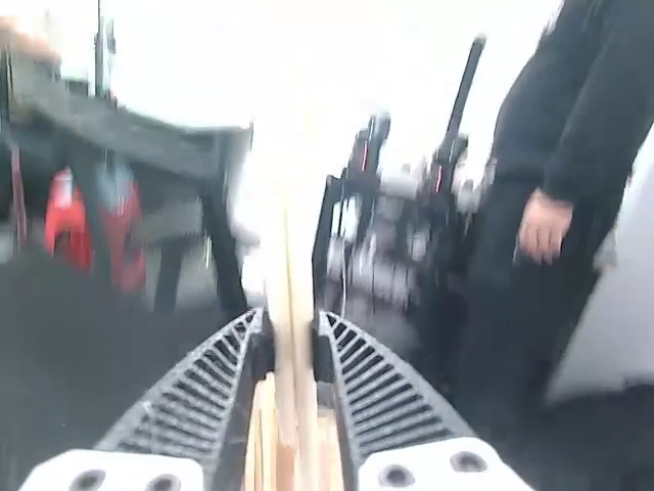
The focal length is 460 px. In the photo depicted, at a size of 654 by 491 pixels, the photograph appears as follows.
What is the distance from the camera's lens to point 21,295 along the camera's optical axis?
1.832ft

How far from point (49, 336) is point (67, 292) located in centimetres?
8.8

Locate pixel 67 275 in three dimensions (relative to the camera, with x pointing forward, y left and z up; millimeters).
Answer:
(613, 333, -48)

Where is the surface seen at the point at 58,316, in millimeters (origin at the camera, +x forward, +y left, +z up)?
(537, 302, -89)

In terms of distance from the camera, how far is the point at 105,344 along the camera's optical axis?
51.0 cm

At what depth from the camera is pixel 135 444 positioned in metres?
0.080

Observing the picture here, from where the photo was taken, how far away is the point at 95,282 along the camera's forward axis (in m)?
0.610

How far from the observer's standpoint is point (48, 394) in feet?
1.432

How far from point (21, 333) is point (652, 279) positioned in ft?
3.775

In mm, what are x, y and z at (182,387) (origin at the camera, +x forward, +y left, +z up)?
(92, 28, -29)

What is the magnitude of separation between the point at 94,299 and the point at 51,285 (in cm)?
6.0

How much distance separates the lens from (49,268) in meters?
0.619

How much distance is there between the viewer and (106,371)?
1.558ft

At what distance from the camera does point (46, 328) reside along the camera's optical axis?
0.514m

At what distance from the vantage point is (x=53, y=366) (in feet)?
1.534
